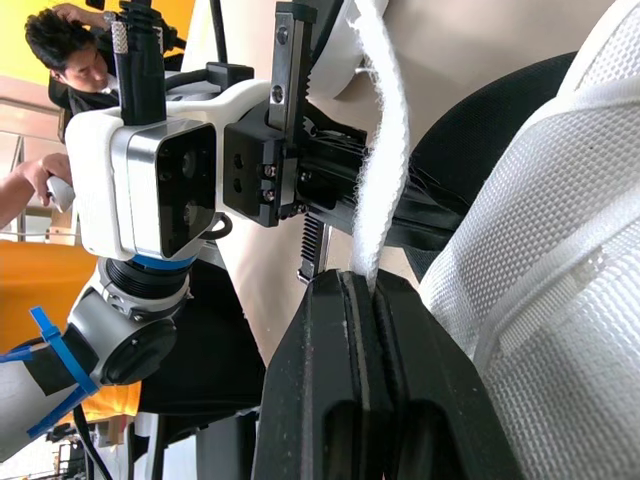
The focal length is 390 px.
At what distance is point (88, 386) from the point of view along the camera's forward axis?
0.891 ft

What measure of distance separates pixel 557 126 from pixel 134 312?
27.0 cm

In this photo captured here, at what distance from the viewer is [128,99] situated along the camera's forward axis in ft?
0.396

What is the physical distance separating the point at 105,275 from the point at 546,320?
0.867ft

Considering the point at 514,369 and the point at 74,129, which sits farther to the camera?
the point at 74,129

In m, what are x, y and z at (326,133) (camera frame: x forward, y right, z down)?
(0.169, 0.002, -0.048)

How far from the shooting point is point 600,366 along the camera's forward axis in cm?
6.7

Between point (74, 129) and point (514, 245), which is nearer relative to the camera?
point (514, 245)

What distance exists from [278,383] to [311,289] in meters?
0.021

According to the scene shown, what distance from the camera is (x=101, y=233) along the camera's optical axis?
0.127m

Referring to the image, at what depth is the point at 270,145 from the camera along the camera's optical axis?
144mm

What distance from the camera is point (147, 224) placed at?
0.407ft

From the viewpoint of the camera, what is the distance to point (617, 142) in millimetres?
81

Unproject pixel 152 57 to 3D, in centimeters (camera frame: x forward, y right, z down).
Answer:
(12.1, -5.3, -5.8)

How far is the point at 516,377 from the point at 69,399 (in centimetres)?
29.4

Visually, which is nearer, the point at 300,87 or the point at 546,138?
the point at 546,138

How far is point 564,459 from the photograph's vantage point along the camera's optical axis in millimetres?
68
